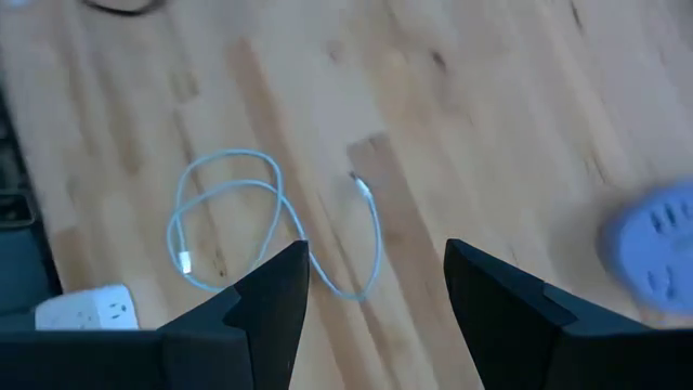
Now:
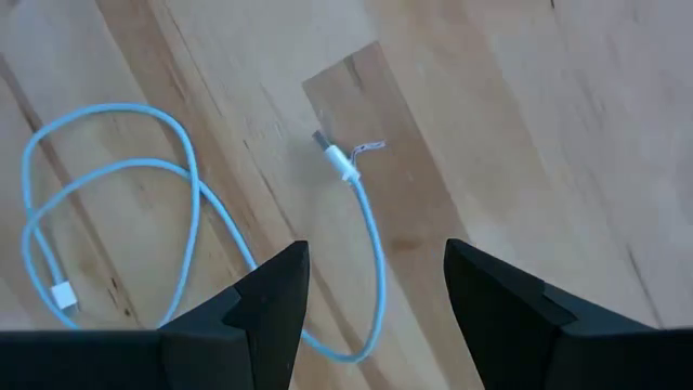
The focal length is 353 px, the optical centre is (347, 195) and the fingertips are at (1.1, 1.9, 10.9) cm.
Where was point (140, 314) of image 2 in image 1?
[229, 275]
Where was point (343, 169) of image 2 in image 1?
[363, 191]
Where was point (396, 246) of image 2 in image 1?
[389, 235]
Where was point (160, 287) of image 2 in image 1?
[247, 257]
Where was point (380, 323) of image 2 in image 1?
[374, 278]
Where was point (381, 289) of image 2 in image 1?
[377, 259]
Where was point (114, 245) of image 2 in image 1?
[222, 230]
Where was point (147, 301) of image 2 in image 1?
[237, 266]
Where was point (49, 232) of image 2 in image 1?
[183, 221]
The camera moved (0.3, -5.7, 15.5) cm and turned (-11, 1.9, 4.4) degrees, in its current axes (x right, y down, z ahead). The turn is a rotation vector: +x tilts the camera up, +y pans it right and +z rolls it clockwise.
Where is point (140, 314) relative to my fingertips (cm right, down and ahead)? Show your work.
Same point in image 1: (229, 275)
Lens distortion: small
With the camera's turn undone = (229, 275) rotated by (11, -1.9, -4.4) degrees = (223, 216)
Parallax in y = 216 - 314 = -98 px
Pixels from centre = 216 - 195 = 21 px
Depth = (focal length * move down - pixels from centre * move ahead) / parallax = (353 * (-5.7) - 21 * 15.5) / (-98) = (-2012.1 - 325.5) / (-98) = -2337.6 / (-98) = 23.9 cm
Right of the camera ~ -14.2 cm
Down from the camera ~ 8.2 cm
From the fingertips = (right, down, depth) - fingertips = (-14.2, 8.2, 23.9) - (1.1, 1.9, 10.9) = (-15.3, 6.3, 13.0) cm
Between the fingers? no
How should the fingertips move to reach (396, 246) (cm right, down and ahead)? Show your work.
Same point in image 1: (389, 235)
Lens distortion: small
With the camera's turn undone = (389, 235) rotated by (11, -1.9, -4.4) degrees = (377, 164)
Parallax in y = 164 - 246 = -82 px
Pixels from centre = 164 - 195 = -31 px
Depth = (focal length * move down - pixels from centre * move ahead) / parallax = (353 * (-5.7) - (-31) * 15.5) / (-82) = (-2012.1 - (-480.5)) / (-82) = -1531.6 / (-82) = 18.7 cm
Right of the camera = (x - centre x) * depth / focal length = (396 - 347) * 18.7 / 353 = 2.6 cm
Down from the camera = (y - centre y) * depth / focal length = (246 - 195) * 18.7 / 353 = 2.7 cm
From the fingertips = (right, down, depth) - fingertips = (2.6, 2.7, 18.7) - (1.1, 1.9, 10.9) = (1.5, 0.8, 7.8) cm
Between the fingers? no
